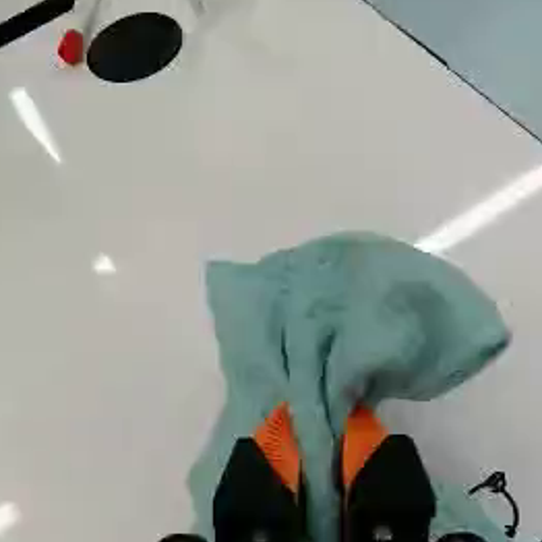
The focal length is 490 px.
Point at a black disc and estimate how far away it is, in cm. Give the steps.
Location: (135, 48)
Edges: (92, 69), (179, 25)
Apparent size = √((179 − 92)² + (69 − 25)²) = 97 px
Actual size ≈ 8.8 cm
Distance = focal length × actual size / apparent size = 490 × 8.8 / 97 = 44.5 cm
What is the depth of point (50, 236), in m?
0.37
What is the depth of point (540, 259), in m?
0.32
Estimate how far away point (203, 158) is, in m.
0.39
